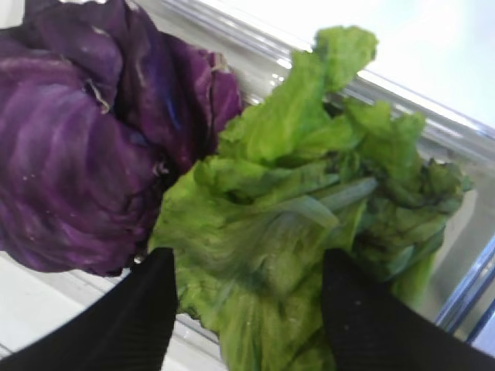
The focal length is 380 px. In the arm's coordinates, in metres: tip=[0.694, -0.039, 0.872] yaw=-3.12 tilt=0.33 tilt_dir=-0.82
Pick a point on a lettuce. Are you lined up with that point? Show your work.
Lettuce: pixel (301, 202)
Going straight down, the gripper lands at: (256, 264)
Error right in the image ≈ 0.016 m
Error up in the image ≈ 0.026 m
Image right, in the arm's axes = (cos(yaw), sin(yaw)) = (cos(-3.12), sin(-3.12)) = (-1.000, -0.022)
Image up, in the arm's axes = (-sin(yaw), cos(yaw)) = (0.022, -1.000)
Move = error right · image right + error up · image up = 0.016 · (-1.000, -0.022) + 0.026 · (0.022, -1.000) = (-0.015, -0.026) m
Goal = tip + move = (0.694, -0.039) + (-0.015, -0.026) = (0.679, -0.065) m
Length of the move = √((-0.015)² + (-0.026)²) = 0.030 m
Lined up (within 0.02 m)? 0.030 ≥ 0.02, so no
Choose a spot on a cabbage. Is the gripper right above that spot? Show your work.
Cabbage: pixel (77, 154)
Going straight down, the gripper lands at: (256, 264)
Error right in the image ≈ -0.057 m
Error up in the image ≈ 0.038 m
Image right, in the arm's axes = (cos(yaw), sin(yaw)) = (cos(-3.12), sin(-3.12)) = (-1.000, -0.022)
Image up, in the arm's axes = (-sin(yaw), cos(yaw)) = (0.022, -1.000)
Move = error right · image right + error up · image up = -0.057 · (-1.000, -0.022) + 0.038 · (0.022, -1.000) = (0.058, -0.037) m
Goal = tip + move = (0.694, -0.039) + (0.058, -0.037) = (0.752, -0.076) m
Length of the move = √(0.058² + (-0.037)²) = 0.069 m
Lined up (within 0.02 m)? 0.069 ≥ 0.02, so no
